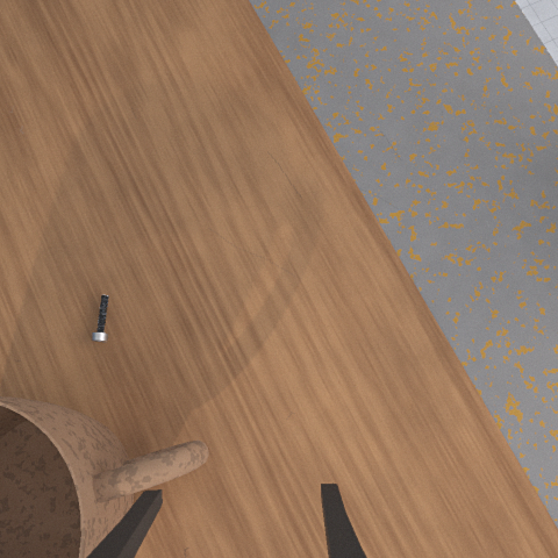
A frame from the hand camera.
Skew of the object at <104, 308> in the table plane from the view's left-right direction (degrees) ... 86 degrees
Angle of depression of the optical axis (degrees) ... 78 degrees
